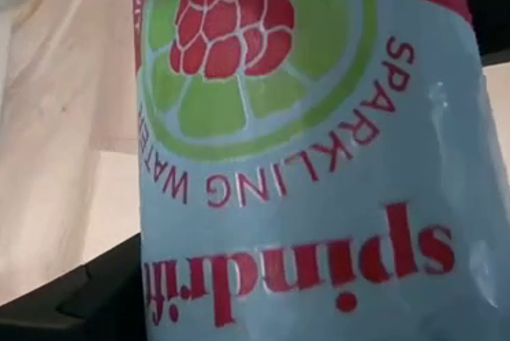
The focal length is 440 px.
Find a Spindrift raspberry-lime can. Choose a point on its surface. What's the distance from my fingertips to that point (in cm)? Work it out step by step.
Where the fingertips would meet: pixel (329, 223), depth ≈ 10.9 cm
Spindrift raspberry-lime can: pixel (334, 270), depth ≈ 5.8 cm
Forward = object depth − fingertip depth = 5.8 − 10.9 = -5.1 cm
Right of the fingertips ≈ -0.4 cm
Down from the fingertips ≈ -0.3 cm
Distance = √(forward² + right² + down²) = √((-5.1)² + (-0.4)² + (-0.3)²) = 5.1 cm
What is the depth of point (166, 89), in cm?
7.0
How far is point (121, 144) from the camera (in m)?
0.24
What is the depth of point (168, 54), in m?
0.07
